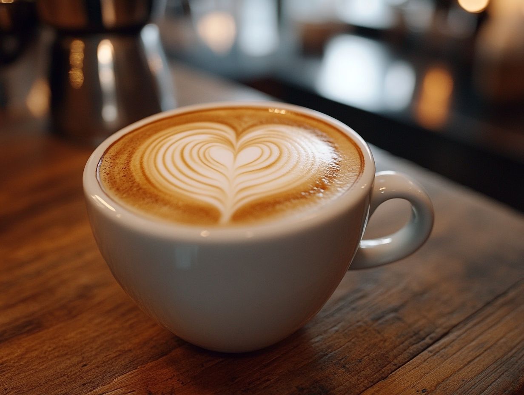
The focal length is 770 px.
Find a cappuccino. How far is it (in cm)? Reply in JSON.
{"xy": [230, 166], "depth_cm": 29.0}
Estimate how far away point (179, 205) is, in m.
0.263
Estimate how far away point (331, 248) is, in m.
0.264
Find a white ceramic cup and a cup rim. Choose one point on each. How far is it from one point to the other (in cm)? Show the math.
White ceramic cup: pixel (248, 257), depth ≈ 24.9 cm
Cup rim: pixel (233, 230), depth ≈ 24.7 cm
Difference in the image plane ≈ 1.0 cm
Depth difference = 24.9 - 24.7 = 0.2 cm
Total distance = √(difference in the image plane² + depth difference²) = √(1.0² + 0.2²) = 1.0 cm
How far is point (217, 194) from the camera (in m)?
0.269
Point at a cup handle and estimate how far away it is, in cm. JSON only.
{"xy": [406, 233], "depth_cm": 31.0}
